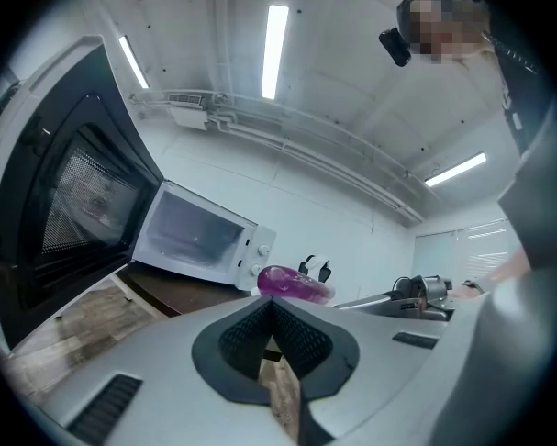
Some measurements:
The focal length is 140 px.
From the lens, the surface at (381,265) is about 2.64 m away.
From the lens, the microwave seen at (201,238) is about 0.58 m away.
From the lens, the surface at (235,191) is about 2.47 m away.
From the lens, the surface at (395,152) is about 2.41 m away.
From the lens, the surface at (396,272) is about 2.69 m away.
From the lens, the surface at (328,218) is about 2.65 m away.
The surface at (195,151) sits 2.51 m from the camera.
